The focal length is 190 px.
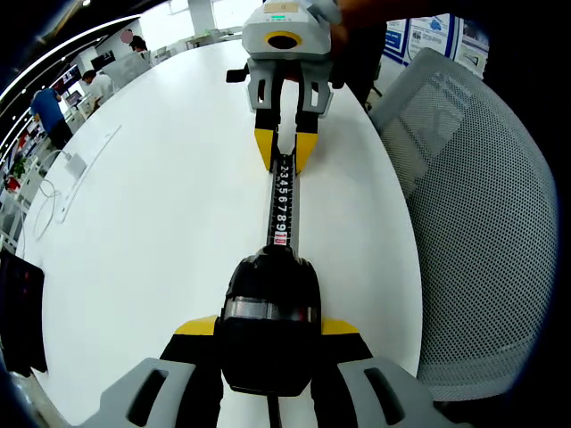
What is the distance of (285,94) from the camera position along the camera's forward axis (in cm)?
31.1

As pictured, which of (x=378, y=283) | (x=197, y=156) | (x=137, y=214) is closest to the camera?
(x=378, y=283)

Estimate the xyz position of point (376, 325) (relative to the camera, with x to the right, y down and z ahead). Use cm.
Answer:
(8.8, 8.7, 13.4)

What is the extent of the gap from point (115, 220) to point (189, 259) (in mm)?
145

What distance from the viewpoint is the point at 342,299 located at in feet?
0.483

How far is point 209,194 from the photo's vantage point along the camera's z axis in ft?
0.657

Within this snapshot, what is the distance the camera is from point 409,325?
0.129 metres

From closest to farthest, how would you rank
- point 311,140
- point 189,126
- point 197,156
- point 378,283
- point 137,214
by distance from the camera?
point 378,283
point 311,140
point 137,214
point 197,156
point 189,126

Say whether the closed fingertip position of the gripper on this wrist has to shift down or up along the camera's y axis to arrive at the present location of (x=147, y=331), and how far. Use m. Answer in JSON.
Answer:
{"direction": "down", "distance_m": 0.045}

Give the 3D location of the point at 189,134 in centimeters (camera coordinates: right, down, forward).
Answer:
(-14.1, -14.9, 26.0)

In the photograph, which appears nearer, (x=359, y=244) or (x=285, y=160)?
(x=359, y=244)

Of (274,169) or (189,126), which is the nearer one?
(274,169)

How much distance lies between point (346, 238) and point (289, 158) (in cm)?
10.9

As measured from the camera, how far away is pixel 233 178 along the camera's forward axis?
20.9 cm

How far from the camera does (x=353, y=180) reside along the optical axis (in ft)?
0.666

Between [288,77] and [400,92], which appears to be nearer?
[288,77]

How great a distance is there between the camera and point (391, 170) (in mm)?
212

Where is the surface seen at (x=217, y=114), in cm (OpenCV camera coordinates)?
(-10.4, -19.7, 28.3)

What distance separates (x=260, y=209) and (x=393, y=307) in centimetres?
16.2

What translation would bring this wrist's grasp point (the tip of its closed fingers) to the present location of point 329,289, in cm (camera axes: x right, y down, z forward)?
(4.2, -0.4, 3.6)

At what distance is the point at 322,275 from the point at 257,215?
8.5 cm

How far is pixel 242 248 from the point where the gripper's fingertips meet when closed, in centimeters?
7.6

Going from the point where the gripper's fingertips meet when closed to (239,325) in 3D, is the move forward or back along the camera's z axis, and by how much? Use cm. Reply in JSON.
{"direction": "back", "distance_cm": 4.3}

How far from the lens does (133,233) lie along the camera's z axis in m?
0.182

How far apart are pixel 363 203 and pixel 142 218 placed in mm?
258

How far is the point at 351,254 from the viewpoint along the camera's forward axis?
0.165 metres

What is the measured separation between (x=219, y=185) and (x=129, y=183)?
6.30 inches
